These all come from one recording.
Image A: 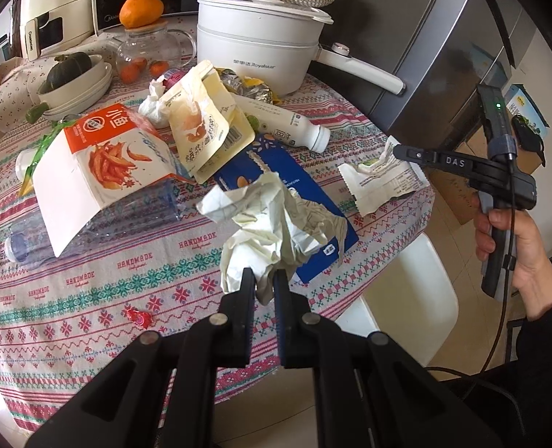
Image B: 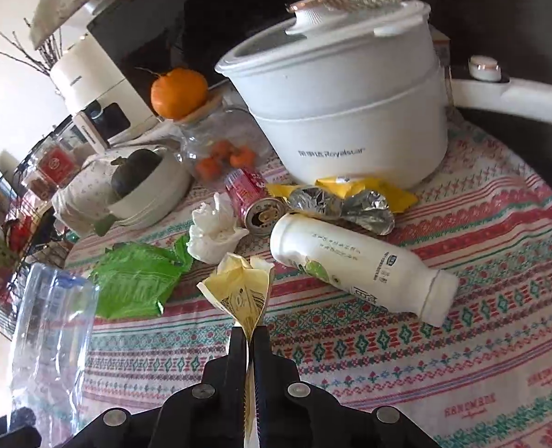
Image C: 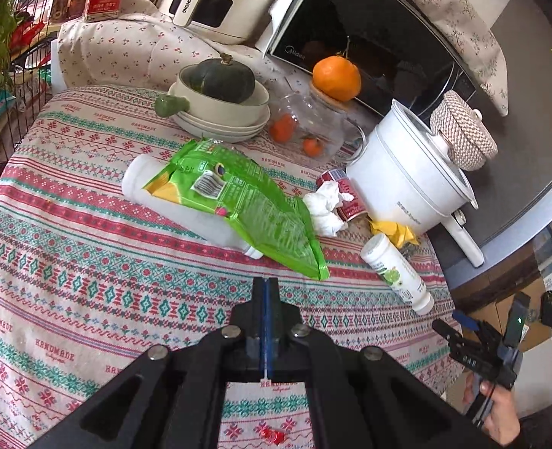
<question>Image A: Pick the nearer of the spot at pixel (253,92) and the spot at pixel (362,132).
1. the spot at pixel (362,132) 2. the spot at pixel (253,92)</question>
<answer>2</answer>
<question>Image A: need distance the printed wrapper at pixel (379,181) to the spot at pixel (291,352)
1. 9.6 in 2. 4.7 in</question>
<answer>1</answer>
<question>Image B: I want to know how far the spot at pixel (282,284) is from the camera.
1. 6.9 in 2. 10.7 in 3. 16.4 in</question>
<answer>2</answer>
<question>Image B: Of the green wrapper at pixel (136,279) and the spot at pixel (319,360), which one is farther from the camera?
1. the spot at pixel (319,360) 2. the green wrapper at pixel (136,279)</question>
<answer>2</answer>
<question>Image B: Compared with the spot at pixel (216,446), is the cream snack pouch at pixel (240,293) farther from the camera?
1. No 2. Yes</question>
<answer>2</answer>
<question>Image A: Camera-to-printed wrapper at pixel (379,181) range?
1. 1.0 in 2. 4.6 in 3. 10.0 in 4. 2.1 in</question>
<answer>3</answer>
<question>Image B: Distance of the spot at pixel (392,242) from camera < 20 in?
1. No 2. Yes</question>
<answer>2</answer>
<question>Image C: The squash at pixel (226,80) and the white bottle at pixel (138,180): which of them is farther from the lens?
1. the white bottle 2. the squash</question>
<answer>2</answer>
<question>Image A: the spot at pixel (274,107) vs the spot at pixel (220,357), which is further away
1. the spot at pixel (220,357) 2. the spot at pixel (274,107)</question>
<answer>2</answer>
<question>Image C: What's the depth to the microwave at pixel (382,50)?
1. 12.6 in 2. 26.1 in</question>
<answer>1</answer>
